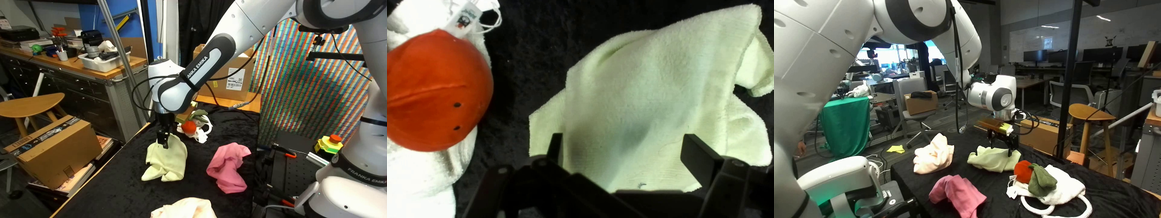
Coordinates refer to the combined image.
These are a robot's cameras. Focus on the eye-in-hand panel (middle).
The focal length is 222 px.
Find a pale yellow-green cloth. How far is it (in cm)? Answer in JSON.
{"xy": [653, 76], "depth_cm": 16.7}
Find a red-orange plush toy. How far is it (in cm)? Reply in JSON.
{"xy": [436, 91], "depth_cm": 12.8}
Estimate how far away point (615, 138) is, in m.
0.17
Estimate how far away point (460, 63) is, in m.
0.14
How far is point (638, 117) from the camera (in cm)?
16.7
